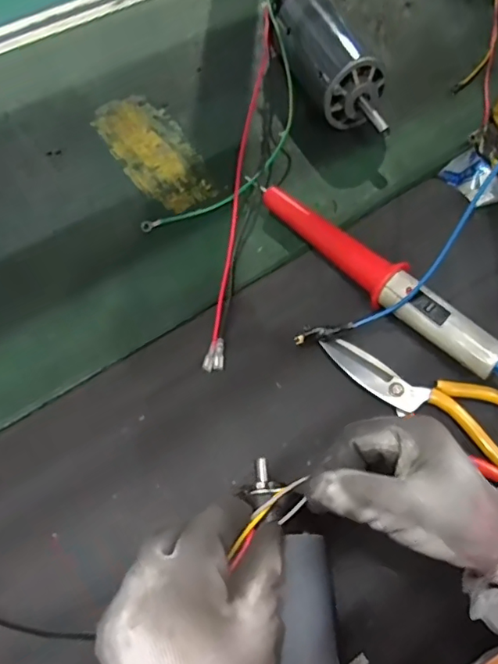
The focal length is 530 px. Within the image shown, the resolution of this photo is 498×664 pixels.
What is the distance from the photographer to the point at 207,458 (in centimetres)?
39.0

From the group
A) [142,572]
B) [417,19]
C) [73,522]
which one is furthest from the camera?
[417,19]

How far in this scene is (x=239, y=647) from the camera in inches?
8.71

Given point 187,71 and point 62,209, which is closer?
point 62,209

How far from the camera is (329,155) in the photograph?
21.02 inches

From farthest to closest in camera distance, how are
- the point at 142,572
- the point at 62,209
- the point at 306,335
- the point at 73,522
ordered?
the point at 62,209
the point at 306,335
the point at 73,522
the point at 142,572

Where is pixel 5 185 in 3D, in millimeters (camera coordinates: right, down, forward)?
(-222, -132, 527)

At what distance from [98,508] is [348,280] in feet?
0.864

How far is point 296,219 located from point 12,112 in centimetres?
32.5

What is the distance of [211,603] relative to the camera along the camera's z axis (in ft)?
0.730

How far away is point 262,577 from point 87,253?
1.095 feet

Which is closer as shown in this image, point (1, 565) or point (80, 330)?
point (1, 565)

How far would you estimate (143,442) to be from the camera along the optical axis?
0.392 metres

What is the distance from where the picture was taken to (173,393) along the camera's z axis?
408 millimetres

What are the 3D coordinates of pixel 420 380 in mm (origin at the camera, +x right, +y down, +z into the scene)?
(135, 39, 399)

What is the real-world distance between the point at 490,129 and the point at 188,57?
328mm

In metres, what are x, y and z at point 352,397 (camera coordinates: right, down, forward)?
(0.080, 0.051, 0.395)

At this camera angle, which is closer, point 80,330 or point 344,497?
point 344,497

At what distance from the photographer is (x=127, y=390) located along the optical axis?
1.338 feet

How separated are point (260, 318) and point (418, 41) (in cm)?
41.4

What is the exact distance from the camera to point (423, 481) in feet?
0.841

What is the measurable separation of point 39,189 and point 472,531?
0.470 meters

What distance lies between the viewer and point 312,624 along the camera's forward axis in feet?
0.873
